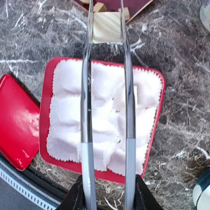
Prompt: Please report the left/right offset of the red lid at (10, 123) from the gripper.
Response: It's 24.1 cm left.

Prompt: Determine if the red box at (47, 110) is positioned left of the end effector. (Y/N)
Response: Y

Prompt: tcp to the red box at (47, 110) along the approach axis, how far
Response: Roughly 16.1 cm.

